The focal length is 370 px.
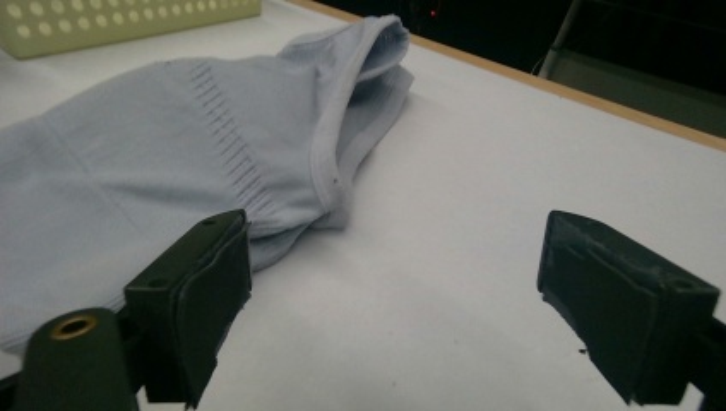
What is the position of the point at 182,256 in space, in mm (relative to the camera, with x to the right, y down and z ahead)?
(-35, 10, 73)

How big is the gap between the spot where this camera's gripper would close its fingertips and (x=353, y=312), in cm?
7.5

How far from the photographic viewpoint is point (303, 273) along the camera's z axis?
0.607 ft

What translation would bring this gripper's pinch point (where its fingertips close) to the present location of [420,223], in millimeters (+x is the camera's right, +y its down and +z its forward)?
(26, 4, 110)

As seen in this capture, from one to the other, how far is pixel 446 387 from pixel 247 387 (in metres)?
0.079

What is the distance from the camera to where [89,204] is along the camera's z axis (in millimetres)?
176

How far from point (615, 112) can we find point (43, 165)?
51.5 cm

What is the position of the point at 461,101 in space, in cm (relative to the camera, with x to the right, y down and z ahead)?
(9.5, -9.9, 35.7)

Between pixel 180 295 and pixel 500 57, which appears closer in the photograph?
pixel 180 295

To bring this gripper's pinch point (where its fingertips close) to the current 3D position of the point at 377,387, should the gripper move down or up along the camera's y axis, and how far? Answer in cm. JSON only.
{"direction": "down", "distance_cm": 6.6}

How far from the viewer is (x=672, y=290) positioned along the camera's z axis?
2.44 inches

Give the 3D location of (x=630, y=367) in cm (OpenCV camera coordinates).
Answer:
(5.0, 3.0, 6.8)

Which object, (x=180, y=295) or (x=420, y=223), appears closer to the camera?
(x=180, y=295)

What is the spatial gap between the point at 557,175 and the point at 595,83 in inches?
61.09

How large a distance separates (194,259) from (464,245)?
0.169 meters

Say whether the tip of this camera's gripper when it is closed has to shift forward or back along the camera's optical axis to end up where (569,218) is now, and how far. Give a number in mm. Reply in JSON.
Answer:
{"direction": "back", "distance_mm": 25}

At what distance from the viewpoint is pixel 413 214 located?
228mm

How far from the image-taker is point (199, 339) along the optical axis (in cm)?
6.9

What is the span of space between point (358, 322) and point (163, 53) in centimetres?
33.3

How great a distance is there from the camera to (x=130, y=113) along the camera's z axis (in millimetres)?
198

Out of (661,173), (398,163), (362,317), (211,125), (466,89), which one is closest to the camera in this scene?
(362,317)

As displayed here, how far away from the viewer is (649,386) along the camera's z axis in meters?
0.067

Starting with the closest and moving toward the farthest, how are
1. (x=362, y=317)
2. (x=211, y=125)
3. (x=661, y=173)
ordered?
(x=362, y=317)
(x=211, y=125)
(x=661, y=173)

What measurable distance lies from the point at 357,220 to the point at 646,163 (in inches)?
10.35

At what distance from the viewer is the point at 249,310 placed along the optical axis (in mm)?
166

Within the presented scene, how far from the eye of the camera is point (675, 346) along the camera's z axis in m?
0.064

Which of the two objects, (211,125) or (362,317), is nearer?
(362,317)
